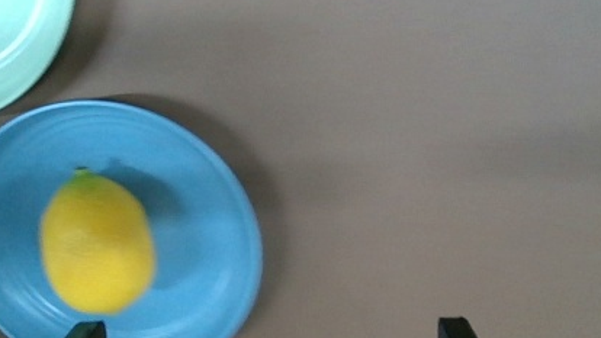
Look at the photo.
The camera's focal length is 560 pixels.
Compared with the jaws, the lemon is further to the left in the image.
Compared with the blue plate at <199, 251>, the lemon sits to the left in the photo.
